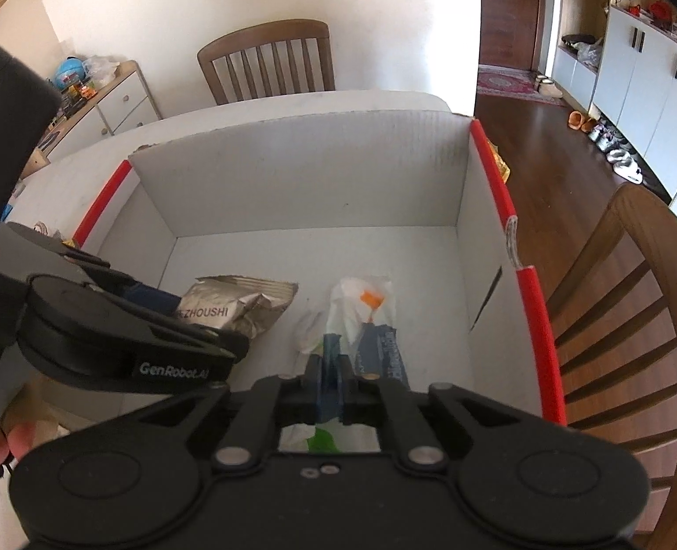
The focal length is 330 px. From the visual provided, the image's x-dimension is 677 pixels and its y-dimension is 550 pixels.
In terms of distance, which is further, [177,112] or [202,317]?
[177,112]

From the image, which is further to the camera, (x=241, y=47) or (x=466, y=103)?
(x=466, y=103)

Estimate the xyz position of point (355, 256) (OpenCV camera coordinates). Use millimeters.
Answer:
(14, -15, 269)

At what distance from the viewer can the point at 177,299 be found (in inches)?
7.95

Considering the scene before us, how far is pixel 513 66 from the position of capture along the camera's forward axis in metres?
2.143

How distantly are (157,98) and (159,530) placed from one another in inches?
59.78

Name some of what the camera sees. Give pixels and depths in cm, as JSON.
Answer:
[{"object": "table", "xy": [294, 105], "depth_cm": 45.0}]

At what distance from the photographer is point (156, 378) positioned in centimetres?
9.2

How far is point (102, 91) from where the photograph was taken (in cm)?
83.2

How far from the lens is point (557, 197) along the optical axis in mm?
1305

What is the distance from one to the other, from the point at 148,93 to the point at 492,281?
1.465 m

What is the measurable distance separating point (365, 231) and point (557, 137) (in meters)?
2.092

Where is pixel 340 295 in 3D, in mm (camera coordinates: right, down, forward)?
(1, 12, 181)

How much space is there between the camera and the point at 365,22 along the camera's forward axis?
2.854ft

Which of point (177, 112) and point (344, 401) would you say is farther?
point (177, 112)

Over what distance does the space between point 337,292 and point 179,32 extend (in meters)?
1.281

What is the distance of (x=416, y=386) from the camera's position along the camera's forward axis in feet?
0.668

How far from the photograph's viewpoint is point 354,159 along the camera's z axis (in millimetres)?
231
